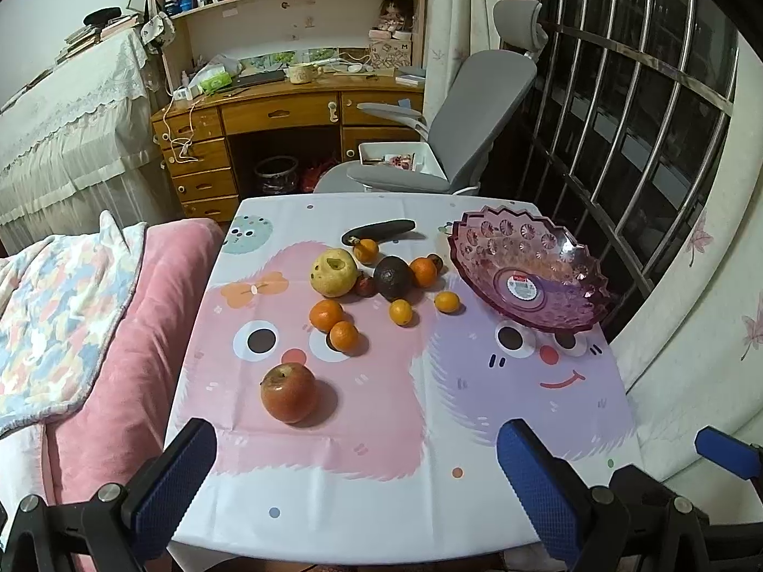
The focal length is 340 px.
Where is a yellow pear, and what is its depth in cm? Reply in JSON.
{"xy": [334, 272], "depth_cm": 46.6}
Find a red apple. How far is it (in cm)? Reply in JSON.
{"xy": [289, 394], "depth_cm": 36.4}
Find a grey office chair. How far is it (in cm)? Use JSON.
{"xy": [443, 138], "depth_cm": 90.5}
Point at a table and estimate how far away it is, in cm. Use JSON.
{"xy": [465, 508], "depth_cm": 32.6}
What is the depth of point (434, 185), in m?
0.686
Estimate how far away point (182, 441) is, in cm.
9.3
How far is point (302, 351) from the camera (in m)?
0.454
